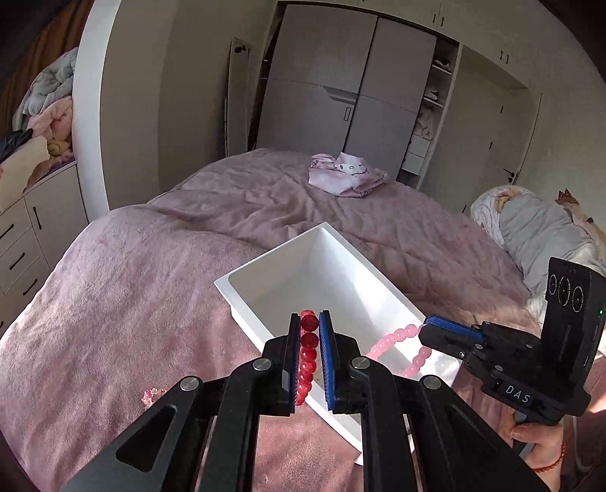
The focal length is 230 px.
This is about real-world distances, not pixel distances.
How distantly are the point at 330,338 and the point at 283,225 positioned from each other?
0.474 metres

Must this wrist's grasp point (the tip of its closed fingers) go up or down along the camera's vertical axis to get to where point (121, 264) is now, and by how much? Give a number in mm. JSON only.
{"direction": "up", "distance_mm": 29}

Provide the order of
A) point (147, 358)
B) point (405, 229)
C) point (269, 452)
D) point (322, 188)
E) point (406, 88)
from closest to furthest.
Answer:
point (269, 452) < point (147, 358) < point (405, 229) < point (322, 188) < point (406, 88)

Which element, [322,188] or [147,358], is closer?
[147,358]

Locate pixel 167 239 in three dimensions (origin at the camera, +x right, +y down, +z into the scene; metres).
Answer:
(-0.247, -0.039, 0.366)

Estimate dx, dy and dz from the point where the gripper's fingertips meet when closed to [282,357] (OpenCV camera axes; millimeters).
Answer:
(-9, 4, -44)

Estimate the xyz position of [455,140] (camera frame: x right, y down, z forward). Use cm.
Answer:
(172.0, -138.0, 198.3)

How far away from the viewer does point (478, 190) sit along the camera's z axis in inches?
86.62

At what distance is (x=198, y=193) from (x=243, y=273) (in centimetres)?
48.3

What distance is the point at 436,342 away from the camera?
5.89 inches

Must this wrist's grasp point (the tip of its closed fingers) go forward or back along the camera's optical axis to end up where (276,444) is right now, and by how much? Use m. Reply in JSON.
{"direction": "forward", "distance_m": 0.085}

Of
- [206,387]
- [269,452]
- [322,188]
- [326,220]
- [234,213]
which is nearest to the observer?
[206,387]

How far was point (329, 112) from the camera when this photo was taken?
6.189 ft

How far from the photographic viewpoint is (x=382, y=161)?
2075 millimetres

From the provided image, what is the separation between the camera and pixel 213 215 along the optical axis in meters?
0.523

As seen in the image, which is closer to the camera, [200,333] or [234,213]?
[200,333]

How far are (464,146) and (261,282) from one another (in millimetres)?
2883

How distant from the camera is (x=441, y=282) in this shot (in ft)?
1.711

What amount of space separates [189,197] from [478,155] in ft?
9.786

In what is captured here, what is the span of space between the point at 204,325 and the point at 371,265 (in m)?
0.247

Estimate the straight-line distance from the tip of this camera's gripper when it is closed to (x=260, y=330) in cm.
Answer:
10.5

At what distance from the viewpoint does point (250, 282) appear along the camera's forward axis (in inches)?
11.57

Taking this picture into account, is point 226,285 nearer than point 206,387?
No

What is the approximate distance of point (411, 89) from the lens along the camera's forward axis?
5.127 feet

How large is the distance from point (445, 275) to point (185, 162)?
1.633 metres

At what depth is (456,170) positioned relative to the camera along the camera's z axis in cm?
216.1

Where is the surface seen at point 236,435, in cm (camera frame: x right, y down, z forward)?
(-1.8, 4.6, 4.7)
